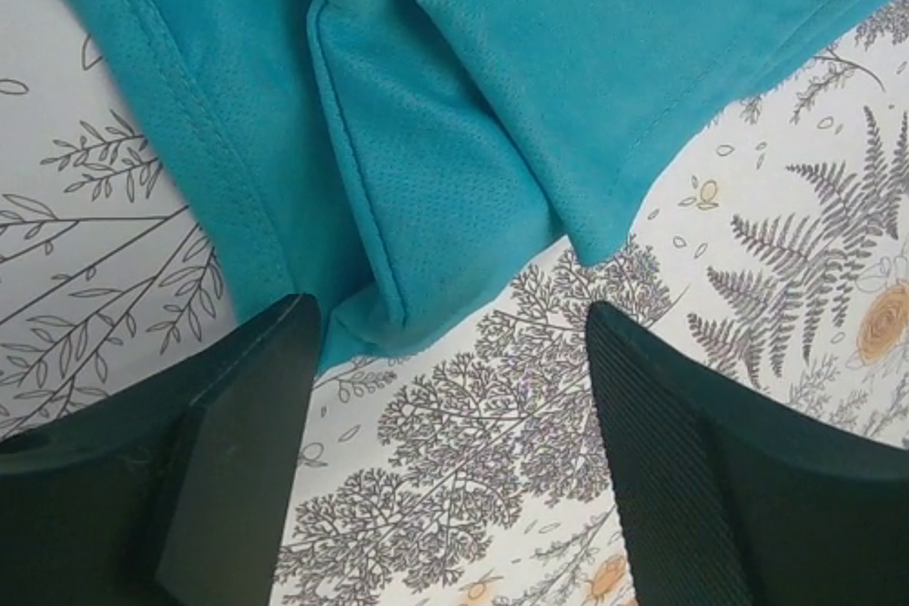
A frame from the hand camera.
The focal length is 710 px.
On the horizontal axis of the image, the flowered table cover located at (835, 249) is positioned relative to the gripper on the right.
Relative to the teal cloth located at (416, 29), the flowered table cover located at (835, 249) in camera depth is farther.
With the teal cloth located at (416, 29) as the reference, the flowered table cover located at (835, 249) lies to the right in the picture.
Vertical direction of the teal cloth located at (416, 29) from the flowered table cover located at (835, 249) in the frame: up
